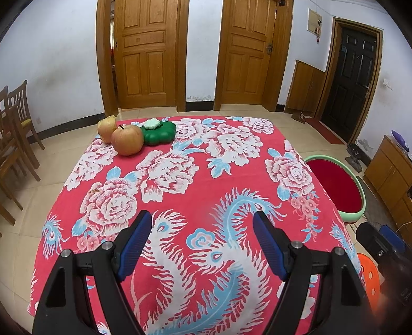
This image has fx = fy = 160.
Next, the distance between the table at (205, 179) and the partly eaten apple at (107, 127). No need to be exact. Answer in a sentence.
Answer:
A string stretched from the table at (205, 179) to the partly eaten apple at (107, 127) would measure 26 centimetres.
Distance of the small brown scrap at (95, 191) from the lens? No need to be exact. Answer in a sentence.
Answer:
The z-distance from the camera to the small brown scrap at (95, 191) is 24 centimetres.
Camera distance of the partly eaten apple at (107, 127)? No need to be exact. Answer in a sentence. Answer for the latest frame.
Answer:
The partly eaten apple at (107, 127) has a depth from the camera of 32 centimetres.
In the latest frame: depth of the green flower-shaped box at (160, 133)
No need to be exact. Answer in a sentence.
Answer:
The green flower-shaped box at (160, 133) has a depth from the camera of 35 centimetres.
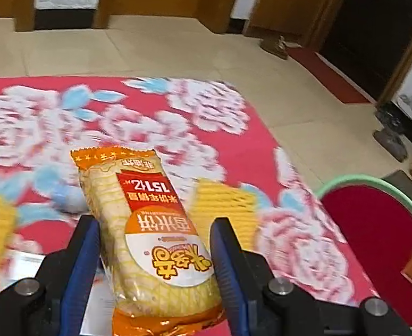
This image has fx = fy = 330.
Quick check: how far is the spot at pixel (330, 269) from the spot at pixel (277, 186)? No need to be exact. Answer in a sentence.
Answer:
The 3D distance between the spot at pixel (330, 269) and the spot at pixel (277, 186) comes to 10 centimetres.
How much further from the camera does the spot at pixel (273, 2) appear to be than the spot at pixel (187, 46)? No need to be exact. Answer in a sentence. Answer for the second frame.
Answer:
The camera's distance to the spot at pixel (273, 2) is greater than its distance to the spot at pixel (187, 46) by 36 centimetres.
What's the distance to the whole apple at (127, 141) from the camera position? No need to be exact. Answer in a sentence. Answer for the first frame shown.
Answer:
The whole apple at (127, 141) appears at a camera distance of 29 centimetres.
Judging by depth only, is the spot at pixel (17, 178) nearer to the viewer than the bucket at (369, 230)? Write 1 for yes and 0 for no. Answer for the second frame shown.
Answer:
1
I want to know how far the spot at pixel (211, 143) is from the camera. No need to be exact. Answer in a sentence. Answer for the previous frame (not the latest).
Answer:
The picture puts the spot at pixel (211, 143) at a depth of 37 centimetres.
